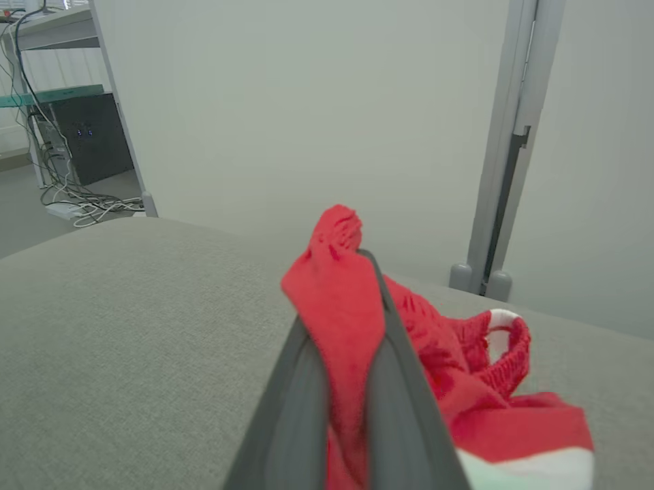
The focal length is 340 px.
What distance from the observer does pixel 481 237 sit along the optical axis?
599 millimetres

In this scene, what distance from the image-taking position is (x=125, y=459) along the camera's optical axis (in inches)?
8.39

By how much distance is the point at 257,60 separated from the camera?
2.269ft

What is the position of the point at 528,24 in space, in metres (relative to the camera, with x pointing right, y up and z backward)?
(0.282, 0.311, -0.436)

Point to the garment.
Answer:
(496, 401)

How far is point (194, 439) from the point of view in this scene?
8.70 inches

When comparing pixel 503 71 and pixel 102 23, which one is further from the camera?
pixel 102 23

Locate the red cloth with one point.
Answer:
(336, 307)

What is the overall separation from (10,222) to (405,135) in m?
2.226

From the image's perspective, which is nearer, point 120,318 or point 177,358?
point 177,358

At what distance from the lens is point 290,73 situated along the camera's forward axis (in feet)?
2.173

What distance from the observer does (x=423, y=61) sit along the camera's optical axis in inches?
20.72

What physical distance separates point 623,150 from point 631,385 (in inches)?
14.19

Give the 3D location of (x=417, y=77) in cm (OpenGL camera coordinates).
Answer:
(15.1, 27.9, -54.0)

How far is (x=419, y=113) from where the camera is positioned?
0.563m

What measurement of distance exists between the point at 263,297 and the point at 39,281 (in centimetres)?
27.7

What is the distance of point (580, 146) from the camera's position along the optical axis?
46.0cm

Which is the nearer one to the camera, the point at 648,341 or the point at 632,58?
the point at 648,341

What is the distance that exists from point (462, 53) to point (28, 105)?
5.920ft
